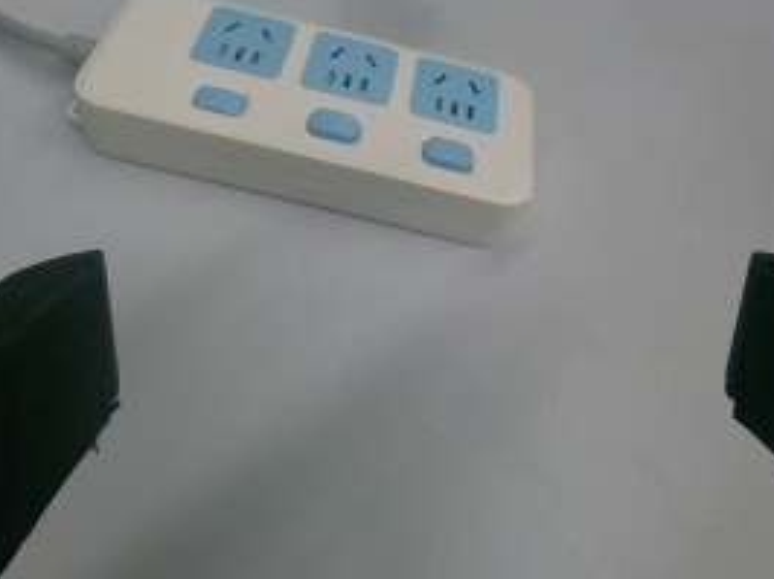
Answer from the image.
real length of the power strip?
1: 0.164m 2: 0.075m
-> 1
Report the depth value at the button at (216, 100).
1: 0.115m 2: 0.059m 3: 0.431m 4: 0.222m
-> 4
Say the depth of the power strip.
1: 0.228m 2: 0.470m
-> 1
